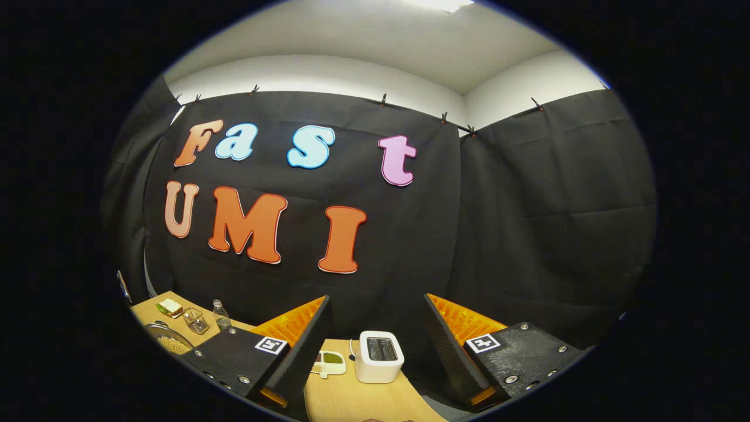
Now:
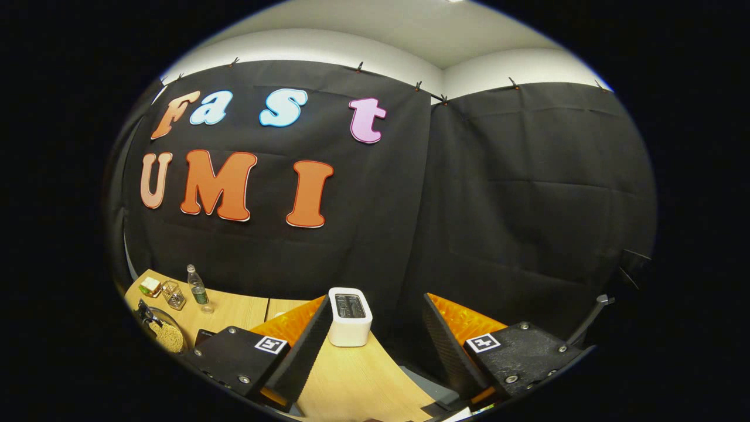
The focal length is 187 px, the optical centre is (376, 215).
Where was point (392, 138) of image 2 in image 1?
[424, 179]
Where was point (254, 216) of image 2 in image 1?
[284, 260]
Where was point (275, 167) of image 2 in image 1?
[306, 212]
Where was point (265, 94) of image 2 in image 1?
[291, 130]
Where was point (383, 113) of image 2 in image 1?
[413, 152]
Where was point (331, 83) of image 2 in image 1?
[357, 119]
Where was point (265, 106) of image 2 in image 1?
[292, 145]
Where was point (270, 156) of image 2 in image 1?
[300, 200]
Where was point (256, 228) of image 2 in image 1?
[288, 271]
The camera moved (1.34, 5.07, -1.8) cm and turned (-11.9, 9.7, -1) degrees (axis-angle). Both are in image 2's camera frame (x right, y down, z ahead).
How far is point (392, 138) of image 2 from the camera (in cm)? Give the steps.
Match in image 1: (424, 179)
Lens distortion: too large to triangulate
Depth: about 81.4 cm
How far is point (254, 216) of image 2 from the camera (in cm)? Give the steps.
Match in image 1: (284, 260)
Lens distortion: too large to triangulate
Depth: about 60.4 cm
